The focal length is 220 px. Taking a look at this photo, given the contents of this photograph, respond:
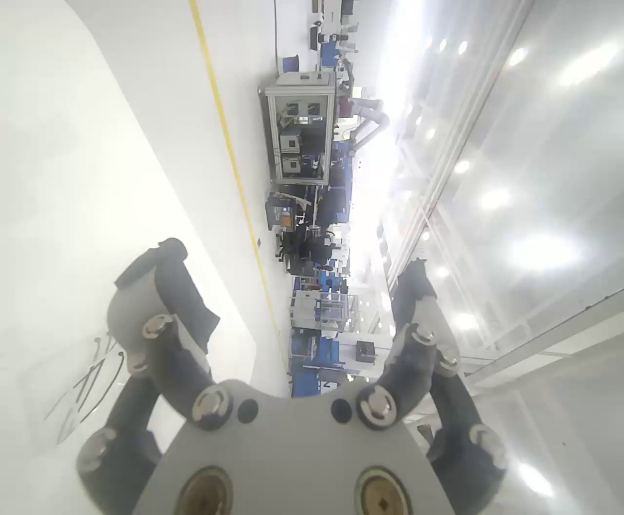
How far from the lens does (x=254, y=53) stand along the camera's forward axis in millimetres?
2490

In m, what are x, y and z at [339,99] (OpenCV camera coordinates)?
(0.544, -2.159, 2.998)

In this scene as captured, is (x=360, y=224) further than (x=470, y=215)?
Yes

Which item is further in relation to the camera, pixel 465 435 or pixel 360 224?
pixel 360 224

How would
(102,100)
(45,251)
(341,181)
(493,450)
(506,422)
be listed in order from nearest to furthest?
1. (493,450)
2. (45,251)
3. (102,100)
4. (341,181)
5. (506,422)

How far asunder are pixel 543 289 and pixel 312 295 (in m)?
4.19

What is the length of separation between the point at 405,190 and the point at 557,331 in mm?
3889

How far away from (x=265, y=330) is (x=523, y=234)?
4.38m

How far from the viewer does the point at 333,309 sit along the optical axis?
18.576 feet

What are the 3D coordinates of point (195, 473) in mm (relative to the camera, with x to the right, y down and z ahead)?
(-23, 48, 48)

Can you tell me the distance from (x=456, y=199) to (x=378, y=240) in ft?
6.93

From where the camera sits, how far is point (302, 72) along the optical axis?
289.4cm

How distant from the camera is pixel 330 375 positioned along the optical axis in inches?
240.28

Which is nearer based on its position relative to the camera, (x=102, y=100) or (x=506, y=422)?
(x=102, y=100)

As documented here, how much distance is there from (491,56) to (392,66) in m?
2.04

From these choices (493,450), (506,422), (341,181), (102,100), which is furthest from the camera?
(506,422)

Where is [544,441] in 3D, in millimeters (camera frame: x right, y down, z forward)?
(3738, 2827, 3317)

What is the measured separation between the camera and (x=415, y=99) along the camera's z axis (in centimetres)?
523.1

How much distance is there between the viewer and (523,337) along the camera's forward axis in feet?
12.06

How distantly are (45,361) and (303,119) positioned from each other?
11.069ft

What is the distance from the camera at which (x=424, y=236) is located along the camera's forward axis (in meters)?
5.58

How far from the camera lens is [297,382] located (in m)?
5.97

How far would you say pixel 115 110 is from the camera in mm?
267
